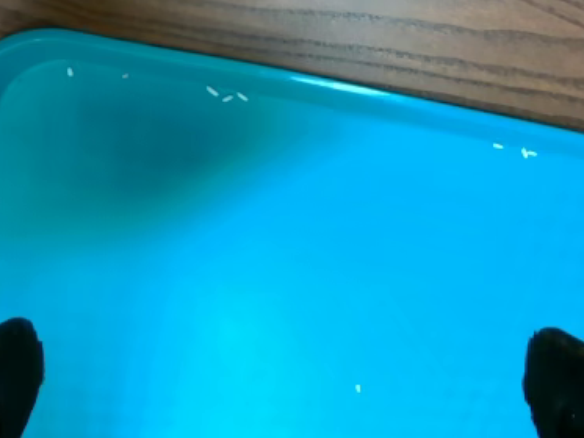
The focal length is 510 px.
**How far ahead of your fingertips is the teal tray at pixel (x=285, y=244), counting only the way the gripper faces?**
154 millimeters

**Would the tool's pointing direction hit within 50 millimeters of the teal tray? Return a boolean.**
False

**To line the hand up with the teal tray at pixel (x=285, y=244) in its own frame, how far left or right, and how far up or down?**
1 millimeter to the right; 84 millimeters down

